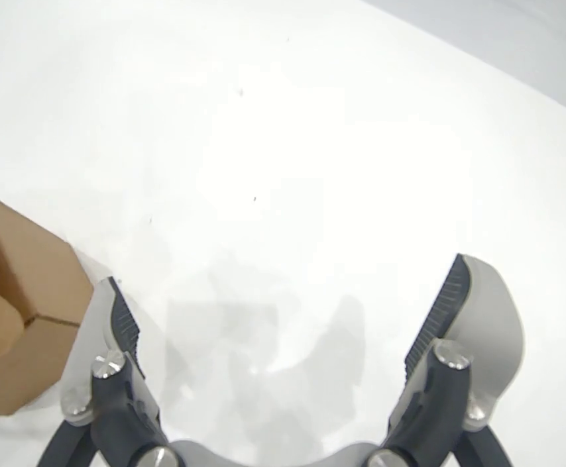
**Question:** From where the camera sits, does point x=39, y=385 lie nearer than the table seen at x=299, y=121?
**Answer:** yes

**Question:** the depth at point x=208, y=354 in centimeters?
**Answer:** 19.5cm

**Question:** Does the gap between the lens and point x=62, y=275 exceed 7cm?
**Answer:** yes

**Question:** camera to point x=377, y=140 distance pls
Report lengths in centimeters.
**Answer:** 27.8cm

